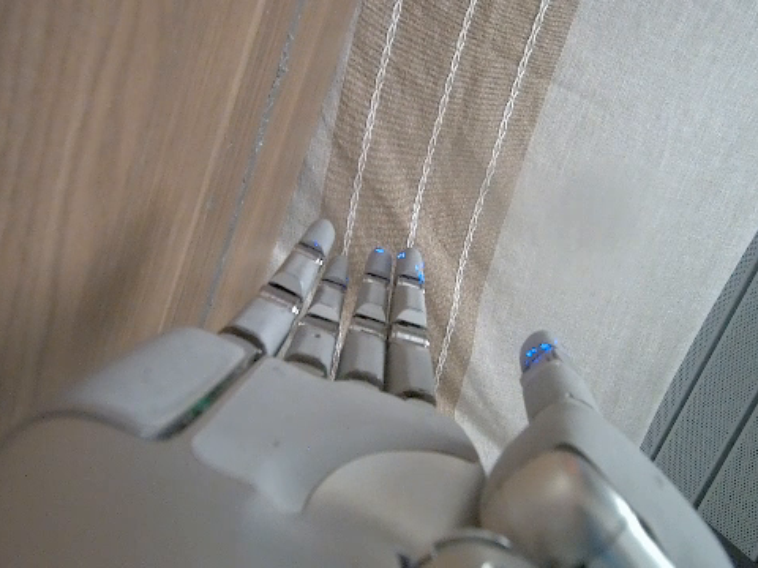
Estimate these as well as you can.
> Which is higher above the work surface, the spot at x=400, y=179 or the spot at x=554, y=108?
spot at x=554, y=108
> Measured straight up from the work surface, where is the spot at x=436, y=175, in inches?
8.0
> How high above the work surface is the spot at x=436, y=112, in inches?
6.5
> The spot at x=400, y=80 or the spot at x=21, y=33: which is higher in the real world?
spot at x=400, y=80
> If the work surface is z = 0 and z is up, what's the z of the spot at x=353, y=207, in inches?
3.7
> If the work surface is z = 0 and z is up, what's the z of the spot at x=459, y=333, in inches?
13.8
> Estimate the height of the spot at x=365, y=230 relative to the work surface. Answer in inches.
4.9
